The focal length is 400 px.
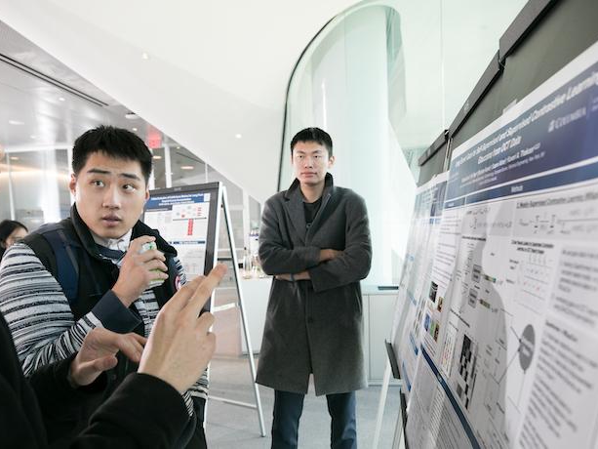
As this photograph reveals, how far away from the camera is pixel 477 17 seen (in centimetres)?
236

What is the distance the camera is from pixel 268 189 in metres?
6.39

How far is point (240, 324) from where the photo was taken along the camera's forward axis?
474cm

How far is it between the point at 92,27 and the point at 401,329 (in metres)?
4.52

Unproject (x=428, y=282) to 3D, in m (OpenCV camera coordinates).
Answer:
(0.33, 0.15, 1.02)

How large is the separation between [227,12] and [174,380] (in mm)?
3919

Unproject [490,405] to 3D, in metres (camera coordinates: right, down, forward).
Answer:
(0.24, 0.23, 0.50)

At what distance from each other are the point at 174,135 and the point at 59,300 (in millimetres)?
5314

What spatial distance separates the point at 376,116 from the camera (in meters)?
3.59

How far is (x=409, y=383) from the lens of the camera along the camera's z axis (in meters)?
1.06

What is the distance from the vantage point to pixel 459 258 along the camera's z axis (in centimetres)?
74

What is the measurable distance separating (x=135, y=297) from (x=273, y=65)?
4.15 metres

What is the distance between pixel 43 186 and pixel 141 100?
23.8 ft

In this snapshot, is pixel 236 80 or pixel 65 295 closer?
pixel 65 295

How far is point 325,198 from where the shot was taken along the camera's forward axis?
201 centimetres

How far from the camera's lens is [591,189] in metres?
0.35

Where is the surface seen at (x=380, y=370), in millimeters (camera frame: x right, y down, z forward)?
(677, 1205, 3272)

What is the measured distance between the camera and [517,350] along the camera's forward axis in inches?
17.4

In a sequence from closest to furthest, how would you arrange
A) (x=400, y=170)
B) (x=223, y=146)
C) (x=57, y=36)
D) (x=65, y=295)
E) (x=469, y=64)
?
(x=65, y=295)
(x=469, y=64)
(x=400, y=170)
(x=57, y=36)
(x=223, y=146)

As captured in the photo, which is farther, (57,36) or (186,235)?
(57,36)

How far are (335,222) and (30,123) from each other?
29.4 ft

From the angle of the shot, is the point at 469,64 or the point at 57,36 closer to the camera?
the point at 469,64

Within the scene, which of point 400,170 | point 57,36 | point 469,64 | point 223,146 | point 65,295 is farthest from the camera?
point 223,146
